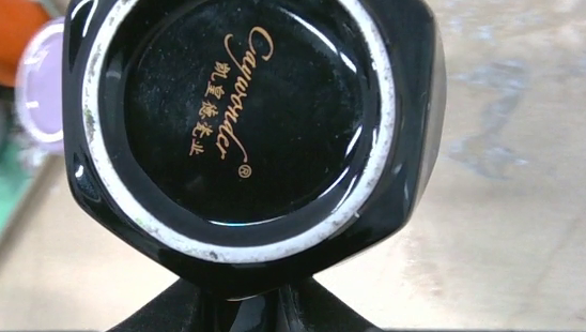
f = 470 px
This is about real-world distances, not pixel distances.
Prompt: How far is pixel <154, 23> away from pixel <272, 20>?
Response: 1.8 centimetres

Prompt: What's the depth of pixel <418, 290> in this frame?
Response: 24.8 centimetres

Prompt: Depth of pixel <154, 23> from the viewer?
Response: 7.2 centimetres

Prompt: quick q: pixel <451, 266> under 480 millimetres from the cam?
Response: Yes

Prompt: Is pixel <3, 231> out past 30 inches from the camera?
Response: No

